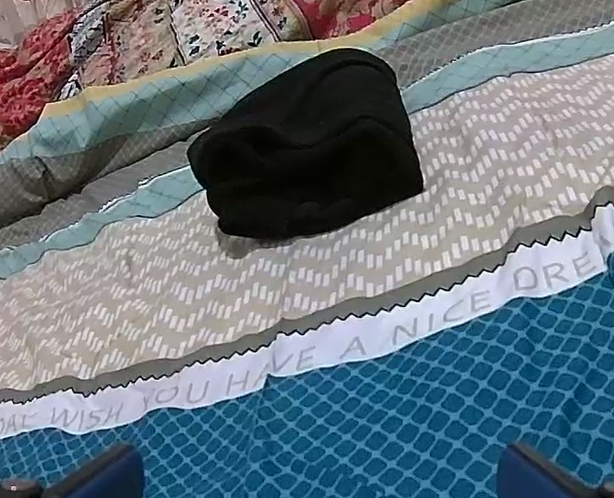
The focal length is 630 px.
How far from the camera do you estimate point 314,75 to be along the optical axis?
562 mm

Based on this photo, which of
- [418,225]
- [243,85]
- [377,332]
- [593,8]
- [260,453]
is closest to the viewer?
[260,453]

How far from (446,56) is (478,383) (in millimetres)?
480

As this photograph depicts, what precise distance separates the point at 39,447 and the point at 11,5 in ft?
4.469

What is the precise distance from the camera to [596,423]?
24.1cm

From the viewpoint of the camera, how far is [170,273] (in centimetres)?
53.8

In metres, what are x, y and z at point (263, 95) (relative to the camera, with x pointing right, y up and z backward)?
(-0.041, 0.144, -0.582)

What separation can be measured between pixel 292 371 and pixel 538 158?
9.12 inches

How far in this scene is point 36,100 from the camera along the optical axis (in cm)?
107.9

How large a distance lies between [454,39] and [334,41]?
16.4 centimetres

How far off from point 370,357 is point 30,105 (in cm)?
96.8

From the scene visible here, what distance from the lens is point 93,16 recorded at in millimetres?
1082

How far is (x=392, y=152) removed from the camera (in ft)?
1.551

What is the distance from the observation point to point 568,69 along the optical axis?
55.2 cm

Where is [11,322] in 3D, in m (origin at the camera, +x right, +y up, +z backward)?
(-0.303, -0.070, -0.594)

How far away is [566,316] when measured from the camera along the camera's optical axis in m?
0.304

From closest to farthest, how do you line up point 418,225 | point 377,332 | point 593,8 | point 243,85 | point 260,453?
point 260,453
point 377,332
point 418,225
point 593,8
point 243,85

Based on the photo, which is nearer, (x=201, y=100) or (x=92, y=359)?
(x=92, y=359)

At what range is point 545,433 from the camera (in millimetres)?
247

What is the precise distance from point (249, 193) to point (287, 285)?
0.307 ft

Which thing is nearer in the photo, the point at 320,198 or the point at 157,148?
the point at 320,198

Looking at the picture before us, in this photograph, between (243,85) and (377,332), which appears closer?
(377,332)

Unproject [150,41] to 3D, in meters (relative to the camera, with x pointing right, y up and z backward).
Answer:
(-0.232, 0.313, -0.891)
